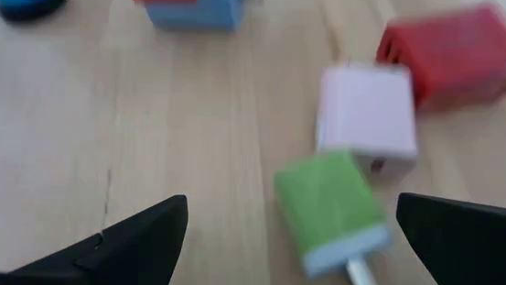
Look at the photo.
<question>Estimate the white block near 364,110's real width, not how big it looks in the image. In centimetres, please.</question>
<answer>roughly 3.9 cm</answer>
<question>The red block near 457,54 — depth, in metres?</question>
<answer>Estimated at 0.135 m.</answer>
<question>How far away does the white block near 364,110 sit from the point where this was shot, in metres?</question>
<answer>0.124 m, roughly.</answer>
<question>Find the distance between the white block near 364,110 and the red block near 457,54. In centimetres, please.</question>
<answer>The distance is about 5.6 cm.</answer>
